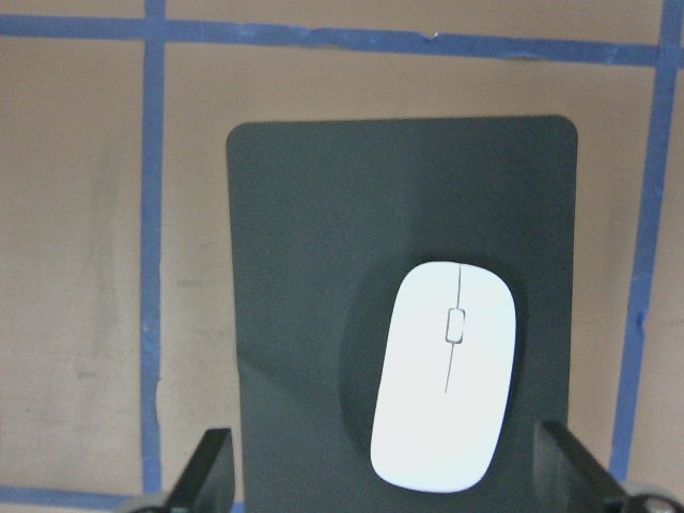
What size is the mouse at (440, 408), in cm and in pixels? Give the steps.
Physical size ≈ 12.0 cm
Endpoints: (426, 491), (465, 264)
Size in pixels = √((465 - 426)² + (491 - 264)²) = 230 px
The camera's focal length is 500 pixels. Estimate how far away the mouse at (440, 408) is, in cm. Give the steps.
Depth = focal length × physical size / size in pixels = 500 × 12.0 / 230 = 26.1 cm
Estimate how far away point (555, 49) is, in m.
0.25
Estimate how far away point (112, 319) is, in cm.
27.3
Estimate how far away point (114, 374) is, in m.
0.28
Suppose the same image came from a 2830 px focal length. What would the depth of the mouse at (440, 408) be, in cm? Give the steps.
Depth = focal length × physical size / size in pixels = 2830 × 12.0 / 230 = 147.7 cm
